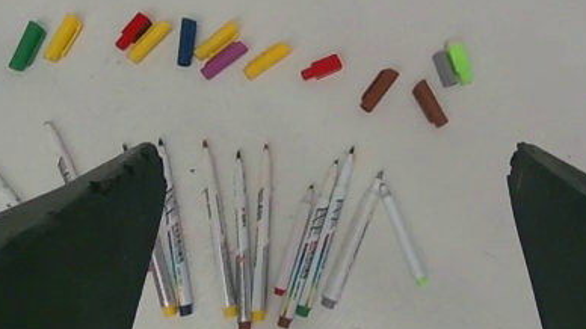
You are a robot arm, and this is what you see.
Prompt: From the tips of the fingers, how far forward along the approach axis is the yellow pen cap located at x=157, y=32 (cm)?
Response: 26.1 centimetres.

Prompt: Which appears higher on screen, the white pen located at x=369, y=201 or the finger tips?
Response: The finger tips.

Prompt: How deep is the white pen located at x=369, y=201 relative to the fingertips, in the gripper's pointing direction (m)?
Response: 0.143 metres.

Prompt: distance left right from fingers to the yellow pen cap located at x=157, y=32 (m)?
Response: Left 0.153 metres.

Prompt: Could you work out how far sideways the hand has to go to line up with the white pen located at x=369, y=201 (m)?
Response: Right 0.021 metres.

